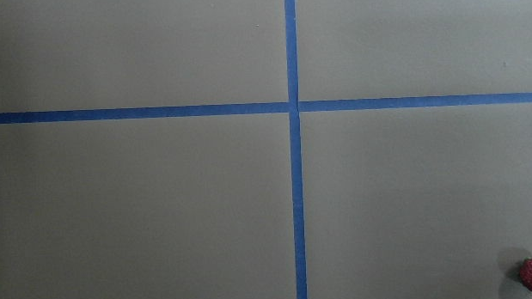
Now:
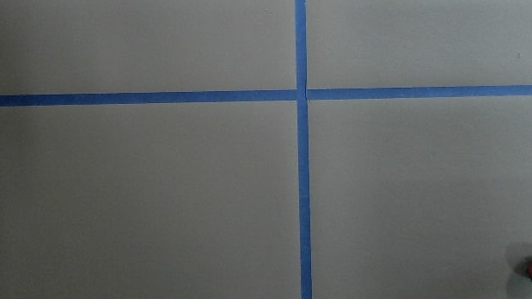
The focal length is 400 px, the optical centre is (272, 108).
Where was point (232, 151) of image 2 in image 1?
[227, 163]
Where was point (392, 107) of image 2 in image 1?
[382, 117]
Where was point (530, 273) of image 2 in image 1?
[522, 278]
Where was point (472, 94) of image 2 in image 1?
[459, 103]
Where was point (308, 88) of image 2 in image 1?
[300, 100]
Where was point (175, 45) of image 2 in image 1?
[170, 62]
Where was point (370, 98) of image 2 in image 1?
[360, 109]
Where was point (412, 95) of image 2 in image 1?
[401, 105]
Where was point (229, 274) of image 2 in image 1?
[225, 283]
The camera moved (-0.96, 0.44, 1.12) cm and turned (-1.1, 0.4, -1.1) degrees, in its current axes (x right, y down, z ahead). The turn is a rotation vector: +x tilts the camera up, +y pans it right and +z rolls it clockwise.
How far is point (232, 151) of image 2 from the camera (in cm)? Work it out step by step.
Same point in image 1: (227, 163)
Lens distortion: small
Without the rotation = (227, 163) rotated by (1.1, -0.4, 1.1) degrees = (223, 154)
Disparity in x = 223 − 232 = -9 px, too small to triangulate
Estimated depth ≈ 36.7 cm
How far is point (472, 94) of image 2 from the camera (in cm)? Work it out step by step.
Same point in image 1: (459, 103)
Lens distortion: small
Without the rotation = (459, 103) rotated by (1.1, -0.4, 1.1) degrees = (456, 99)
Disparity in x = 456 − 472 = -16 px
Pixels from centre = 456 − 272 = 184 px
Depth = (focal length × move right − pixels from centre × move ahead) ÷ disparity = (400 × (-0.96) − 184 × 1.12) ÷ (-16) = (-384 − 206.08) ÷ (-16) = -590.08 ÷ (-16) = 36.9 cm
